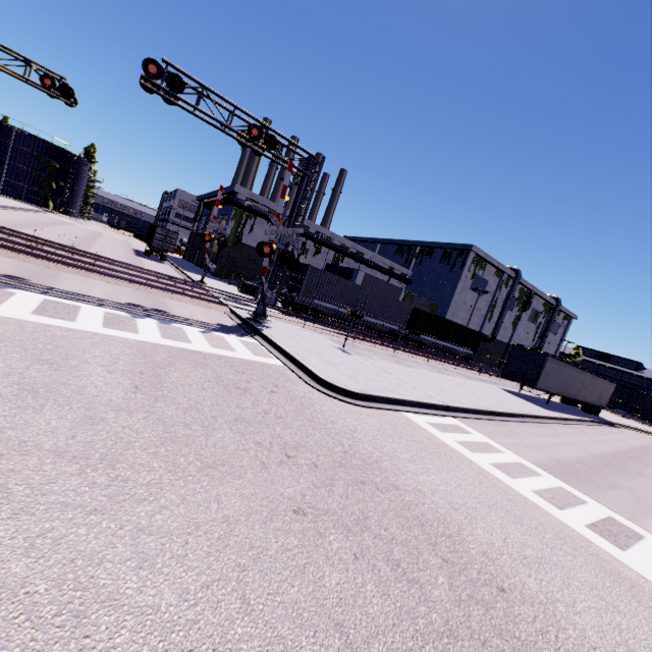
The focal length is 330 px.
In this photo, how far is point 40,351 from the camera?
586 centimetres

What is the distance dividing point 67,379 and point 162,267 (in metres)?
27.8

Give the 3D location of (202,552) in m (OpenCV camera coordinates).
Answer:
(-1.17, 2.14, 3.07)

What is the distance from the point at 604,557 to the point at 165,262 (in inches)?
1619

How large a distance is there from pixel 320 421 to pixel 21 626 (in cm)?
541

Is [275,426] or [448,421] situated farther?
[448,421]

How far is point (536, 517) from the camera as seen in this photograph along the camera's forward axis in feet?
20.5

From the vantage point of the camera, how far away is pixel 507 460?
9031 mm

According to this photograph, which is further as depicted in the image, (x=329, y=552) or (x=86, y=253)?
(x=86, y=253)

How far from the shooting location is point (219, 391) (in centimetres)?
688

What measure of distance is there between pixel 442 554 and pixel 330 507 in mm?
1551

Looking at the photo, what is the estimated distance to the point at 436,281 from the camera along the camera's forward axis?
1973 inches

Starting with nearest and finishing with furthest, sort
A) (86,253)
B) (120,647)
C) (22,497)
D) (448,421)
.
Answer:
1. (120,647)
2. (22,497)
3. (448,421)
4. (86,253)

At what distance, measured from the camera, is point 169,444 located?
14.8ft

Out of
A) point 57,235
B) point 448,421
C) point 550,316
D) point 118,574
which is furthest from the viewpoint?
point 550,316

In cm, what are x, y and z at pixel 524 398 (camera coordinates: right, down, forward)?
(1453, 534, 2391)

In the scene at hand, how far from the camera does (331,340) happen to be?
20109 mm

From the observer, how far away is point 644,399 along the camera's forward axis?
50.1 meters

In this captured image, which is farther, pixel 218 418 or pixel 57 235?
pixel 57 235

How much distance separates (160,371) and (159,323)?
429 cm

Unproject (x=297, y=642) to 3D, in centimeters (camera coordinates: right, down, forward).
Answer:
(-22, 252, 259)

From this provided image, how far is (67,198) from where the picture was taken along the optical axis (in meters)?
66.5

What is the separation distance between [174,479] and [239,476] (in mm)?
828
